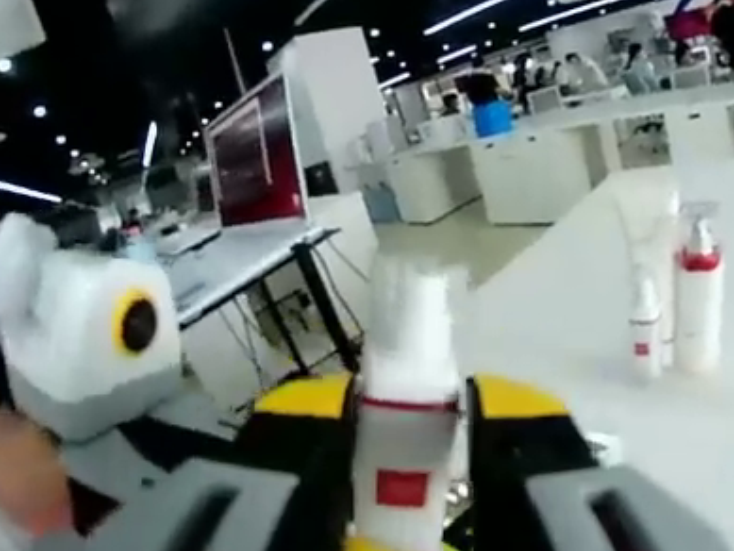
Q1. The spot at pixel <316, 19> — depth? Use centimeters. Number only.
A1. 418.4

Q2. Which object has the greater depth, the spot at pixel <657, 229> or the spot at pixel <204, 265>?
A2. spot at pixel <204, 265>

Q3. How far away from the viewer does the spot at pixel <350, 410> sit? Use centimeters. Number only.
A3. 9.8

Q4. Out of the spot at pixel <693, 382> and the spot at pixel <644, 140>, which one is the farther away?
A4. spot at pixel <644, 140>

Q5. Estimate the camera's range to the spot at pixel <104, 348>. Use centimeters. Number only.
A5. 11.6

